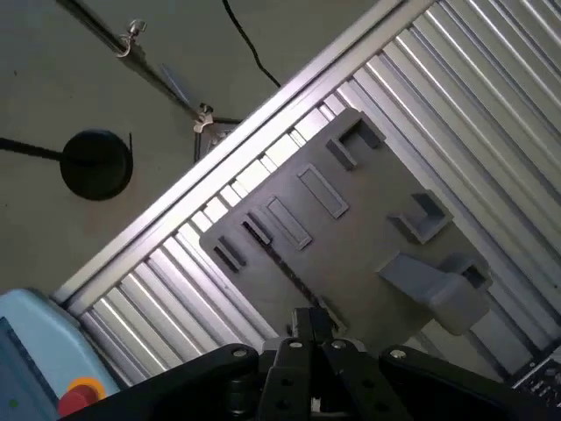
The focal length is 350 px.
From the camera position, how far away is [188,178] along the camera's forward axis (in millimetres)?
352

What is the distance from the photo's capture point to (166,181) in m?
1.155

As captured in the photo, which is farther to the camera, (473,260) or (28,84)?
(28,84)

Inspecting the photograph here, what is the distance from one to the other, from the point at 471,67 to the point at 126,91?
110.3cm

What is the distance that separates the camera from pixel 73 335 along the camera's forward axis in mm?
327

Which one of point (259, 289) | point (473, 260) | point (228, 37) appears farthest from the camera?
point (228, 37)

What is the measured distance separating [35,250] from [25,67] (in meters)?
0.620

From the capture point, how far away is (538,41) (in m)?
0.342

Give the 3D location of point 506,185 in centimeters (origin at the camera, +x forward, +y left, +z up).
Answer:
(34.7, -22.8, 2.9)

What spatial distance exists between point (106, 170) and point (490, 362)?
114.4cm

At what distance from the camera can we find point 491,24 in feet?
1.128

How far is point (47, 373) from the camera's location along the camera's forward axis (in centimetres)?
32.6

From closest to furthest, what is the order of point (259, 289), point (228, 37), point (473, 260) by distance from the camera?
point (473, 260), point (259, 289), point (228, 37)

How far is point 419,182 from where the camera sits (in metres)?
0.345

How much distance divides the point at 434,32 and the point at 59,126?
122.2 centimetres

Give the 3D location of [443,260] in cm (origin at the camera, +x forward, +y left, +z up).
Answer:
(34.2, -16.2, -4.6)

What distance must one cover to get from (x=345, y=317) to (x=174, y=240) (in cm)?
19.0

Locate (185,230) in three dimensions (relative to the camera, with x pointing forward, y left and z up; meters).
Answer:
(0.355, 0.098, -0.016)

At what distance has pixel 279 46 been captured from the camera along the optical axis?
3.722 feet

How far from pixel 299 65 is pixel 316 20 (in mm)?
159

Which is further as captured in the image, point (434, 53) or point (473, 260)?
point (434, 53)

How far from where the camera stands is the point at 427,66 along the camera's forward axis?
34.7 cm
